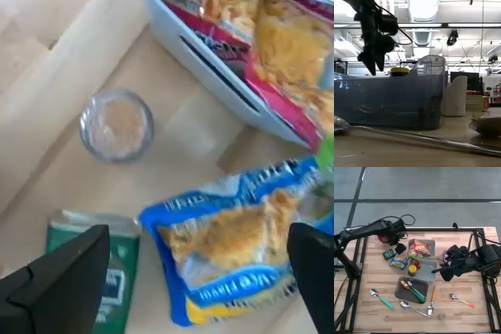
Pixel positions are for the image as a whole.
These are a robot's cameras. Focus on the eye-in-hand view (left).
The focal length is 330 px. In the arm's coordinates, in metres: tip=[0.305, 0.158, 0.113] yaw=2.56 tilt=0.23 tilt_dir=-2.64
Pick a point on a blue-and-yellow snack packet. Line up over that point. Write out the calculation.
Blue-and-yellow snack packet: pixel (233, 246)
Spot straight below the gripper: (174, 195)
Offset right in the image ≈ 0.030 m
Offset up in the image ≈ -0.027 m
Image right, in the arm's axes = (cos(yaw), sin(yaw)) = (cos(2.56), sin(2.56)) = (-0.836, 0.549)
Image up, in the arm's axes = (-sin(yaw), cos(yaw)) = (-0.549, -0.836)
Move = offset right × image right + offset up × image up = 0.030 × (-0.836, 0.549) + (-0.027) × (-0.549, -0.836) = (-0.010, 0.039) m
Target = tip + move = (0.305, 0.158) + (-0.010, 0.039) = (0.295, 0.197) m
Length of the move = √((-0.010)² + 0.039²) = 0.040 m
Lined up before the move (within 0.02 m)? 0.040 ≥ 0.02, so no
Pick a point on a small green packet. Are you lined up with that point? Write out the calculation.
Small green packet: pixel (115, 314)
Spot straight below the gripper: (174, 195)
Offset right in the image ≈ -0.035 m
Offset up in the image ≈ -0.081 m
Image right, in the arm's axes = (cos(yaw), sin(yaw)) = (cos(2.56), sin(2.56)) = (-0.836, 0.549)
Image up, in the arm's axes = (-sin(yaw), cos(yaw)) = (-0.549, -0.836)
Move = offset right × image right + offset up × image up = -0.035 × (-0.836, 0.549) + (-0.081) × (-0.549, -0.836) = (0.074, 0.049) m
Target = tip + move = (0.305, 0.158) + (0.074, 0.049) = (0.379, 0.207) m
Length of the move = √(0.074² + 0.049²) = 0.089 m
Lined up (within 0.02 m)? 0.089 ≥ 0.02, so no
